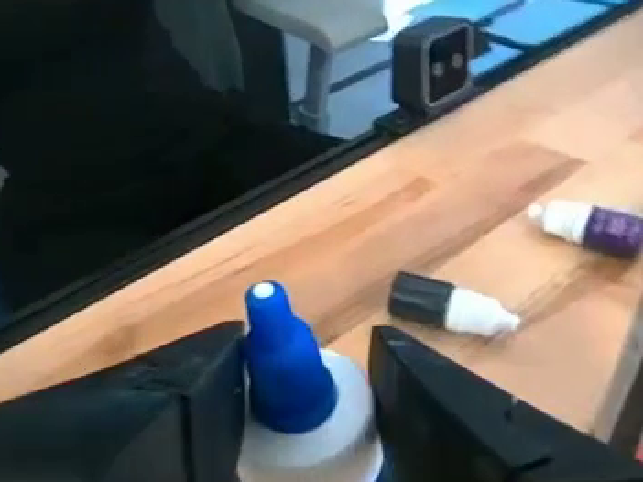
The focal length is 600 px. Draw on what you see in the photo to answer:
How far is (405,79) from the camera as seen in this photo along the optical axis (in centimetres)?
36.5

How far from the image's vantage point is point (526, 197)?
28.7 centimetres

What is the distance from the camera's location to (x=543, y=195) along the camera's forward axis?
11.31 inches

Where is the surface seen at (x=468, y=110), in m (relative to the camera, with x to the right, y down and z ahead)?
(0.082, -0.074, 0.352)

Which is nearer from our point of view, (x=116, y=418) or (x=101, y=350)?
(x=116, y=418)

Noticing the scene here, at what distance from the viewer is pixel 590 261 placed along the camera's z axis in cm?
25.4

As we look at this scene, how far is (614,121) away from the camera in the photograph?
0.334 meters

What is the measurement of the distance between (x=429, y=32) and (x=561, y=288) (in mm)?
182

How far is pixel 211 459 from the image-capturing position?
0.235 feet

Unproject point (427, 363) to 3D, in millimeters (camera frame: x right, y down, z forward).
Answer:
(15, 18, 89)

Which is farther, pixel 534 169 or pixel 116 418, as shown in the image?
pixel 534 169

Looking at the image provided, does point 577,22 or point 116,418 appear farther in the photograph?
point 577,22

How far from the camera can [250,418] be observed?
9.4cm

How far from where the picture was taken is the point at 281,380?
0.086 metres

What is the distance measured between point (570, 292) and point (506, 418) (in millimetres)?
182

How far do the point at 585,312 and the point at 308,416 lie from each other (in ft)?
0.565

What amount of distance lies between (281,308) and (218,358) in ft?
0.038

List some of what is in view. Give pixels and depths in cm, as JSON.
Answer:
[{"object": "blue-capped bottle", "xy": [294, 420], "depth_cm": 8.9}]
